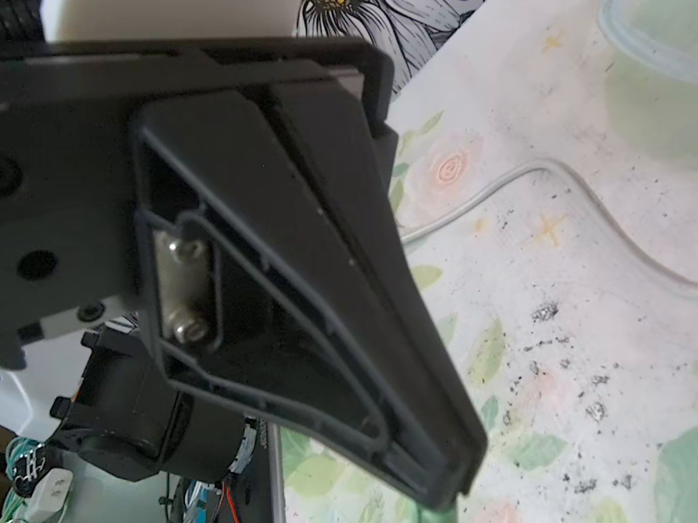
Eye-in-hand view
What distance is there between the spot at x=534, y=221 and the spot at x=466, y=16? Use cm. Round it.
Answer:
35 cm.
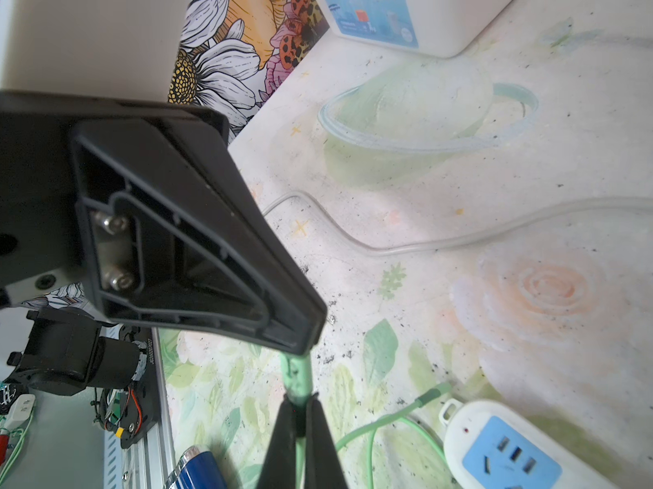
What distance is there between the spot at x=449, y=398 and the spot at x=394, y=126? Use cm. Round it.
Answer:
28 cm.
